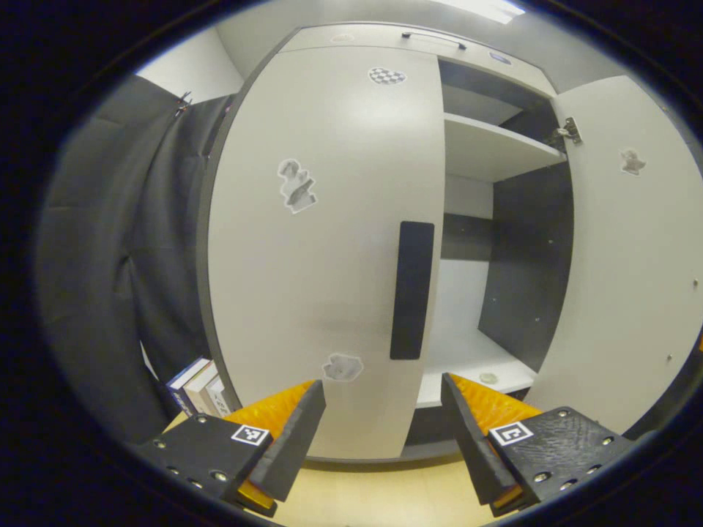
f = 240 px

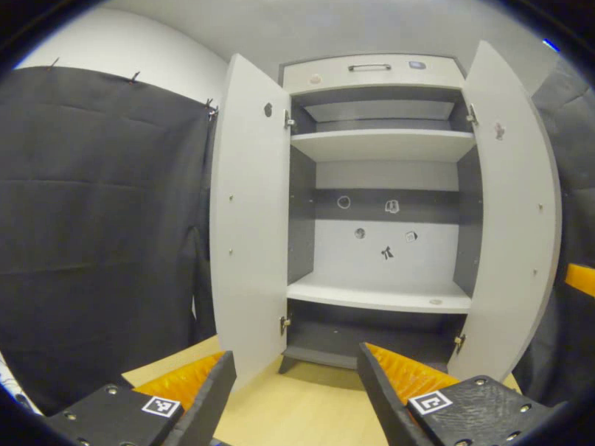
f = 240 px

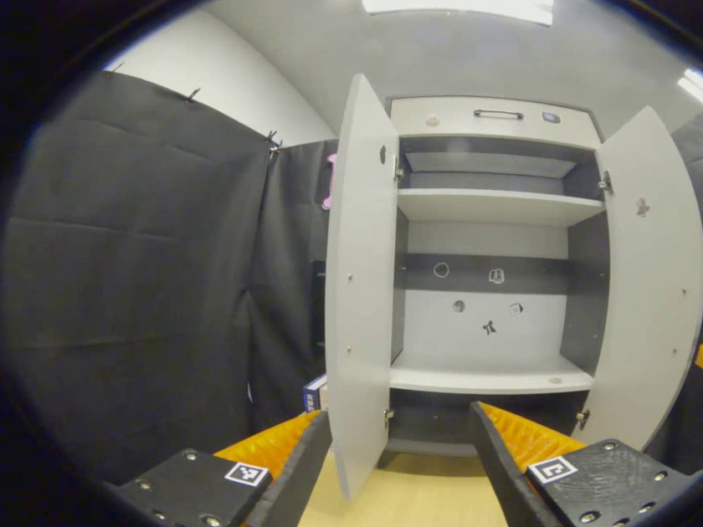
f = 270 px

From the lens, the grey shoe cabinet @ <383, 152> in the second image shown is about 0.725 m away.
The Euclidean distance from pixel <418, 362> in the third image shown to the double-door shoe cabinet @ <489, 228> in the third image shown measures 0.548 m.
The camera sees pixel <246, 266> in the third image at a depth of 1.263 m.
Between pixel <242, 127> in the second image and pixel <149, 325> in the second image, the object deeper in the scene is pixel <149, 325> in the second image.
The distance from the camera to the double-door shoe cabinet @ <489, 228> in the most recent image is 0.797 m.
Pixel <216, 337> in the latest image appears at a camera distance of 1.058 m.
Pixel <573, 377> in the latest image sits 0.438 m from the camera.
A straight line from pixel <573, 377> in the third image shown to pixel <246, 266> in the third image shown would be 1.390 m long.
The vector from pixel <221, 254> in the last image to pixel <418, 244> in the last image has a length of 0.871 m.
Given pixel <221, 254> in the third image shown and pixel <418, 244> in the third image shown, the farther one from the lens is pixel <221, 254> in the third image shown.
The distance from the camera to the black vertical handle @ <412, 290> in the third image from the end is 0.220 m.
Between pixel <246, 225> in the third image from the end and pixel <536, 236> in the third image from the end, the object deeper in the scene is pixel <536, 236> in the third image from the end.
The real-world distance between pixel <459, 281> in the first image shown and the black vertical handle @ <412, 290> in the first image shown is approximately 0.447 m.
